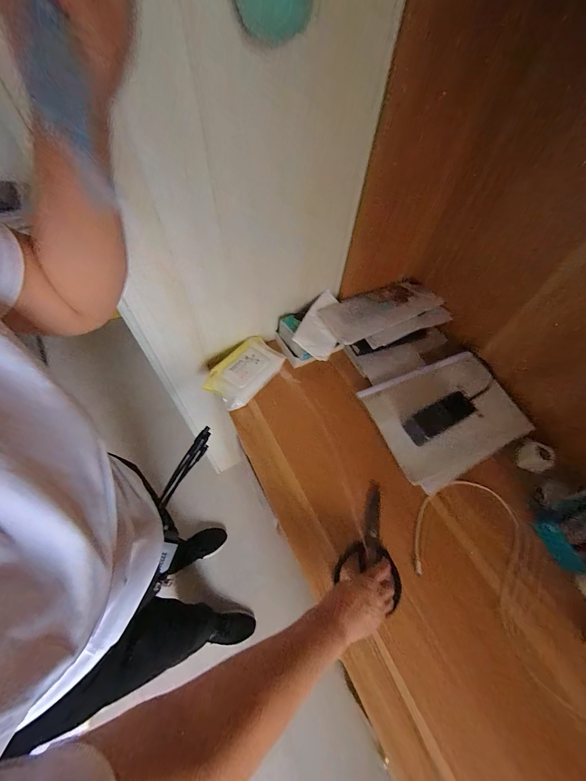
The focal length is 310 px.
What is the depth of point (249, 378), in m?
0.656
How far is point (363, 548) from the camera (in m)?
0.530
